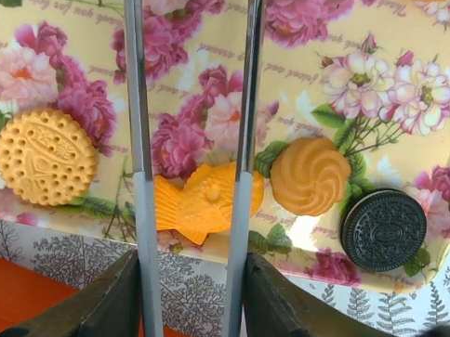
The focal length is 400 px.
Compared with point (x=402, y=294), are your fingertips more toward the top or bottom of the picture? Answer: The fingertips are closer to the top edge than point (x=402, y=294).
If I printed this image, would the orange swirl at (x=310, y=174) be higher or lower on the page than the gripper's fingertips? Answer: In the image, the orange swirl at (x=310, y=174) appears higher than the gripper's fingertips.
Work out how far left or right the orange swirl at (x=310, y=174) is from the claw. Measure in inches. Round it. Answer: Looks like 2 inches right.
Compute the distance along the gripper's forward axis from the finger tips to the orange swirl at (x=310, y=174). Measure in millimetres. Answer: 61 millimetres from the fingertips.
